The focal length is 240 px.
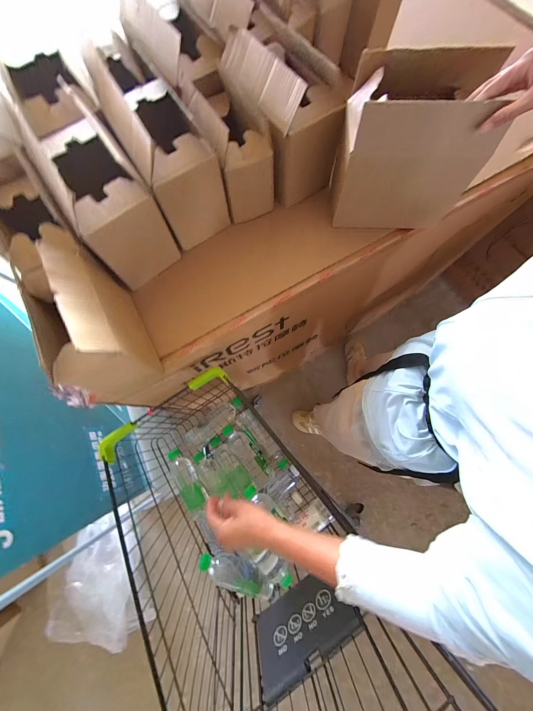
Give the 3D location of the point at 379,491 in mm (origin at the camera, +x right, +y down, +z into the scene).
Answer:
(519, 627, 1128)

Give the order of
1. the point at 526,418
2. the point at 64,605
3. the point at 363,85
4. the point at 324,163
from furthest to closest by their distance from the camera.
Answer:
the point at 64,605
the point at 324,163
the point at 363,85
the point at 526,418

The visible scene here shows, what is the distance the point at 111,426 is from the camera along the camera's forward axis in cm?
95.6

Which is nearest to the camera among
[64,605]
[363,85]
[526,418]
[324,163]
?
[526,418]

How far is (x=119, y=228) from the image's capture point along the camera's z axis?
16.08 inches

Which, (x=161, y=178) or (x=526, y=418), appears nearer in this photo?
(x=526, y=418)

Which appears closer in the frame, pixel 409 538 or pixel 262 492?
pixel 262 492

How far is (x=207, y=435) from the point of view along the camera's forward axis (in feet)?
2.417

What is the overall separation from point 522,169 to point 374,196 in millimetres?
452

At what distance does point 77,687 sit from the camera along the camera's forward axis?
93.7cm

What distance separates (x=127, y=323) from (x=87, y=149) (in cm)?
33.0

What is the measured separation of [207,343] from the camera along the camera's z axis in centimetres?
51.5

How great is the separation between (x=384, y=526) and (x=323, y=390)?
642 mm

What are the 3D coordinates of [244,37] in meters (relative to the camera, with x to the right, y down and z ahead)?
(-0.038, -0.545, 0.419)

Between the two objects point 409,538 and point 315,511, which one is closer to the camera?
point 315,511

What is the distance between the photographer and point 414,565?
29.2 cm

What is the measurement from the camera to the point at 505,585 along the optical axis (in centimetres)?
17.6

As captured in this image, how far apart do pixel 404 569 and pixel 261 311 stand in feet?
1.471

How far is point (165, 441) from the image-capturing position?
2.462ft

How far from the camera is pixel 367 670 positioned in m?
0.415

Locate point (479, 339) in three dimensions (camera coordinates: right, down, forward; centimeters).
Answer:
(21.3, -1.6, 24.4)

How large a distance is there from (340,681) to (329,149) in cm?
98.3

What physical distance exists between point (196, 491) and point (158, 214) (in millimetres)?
723
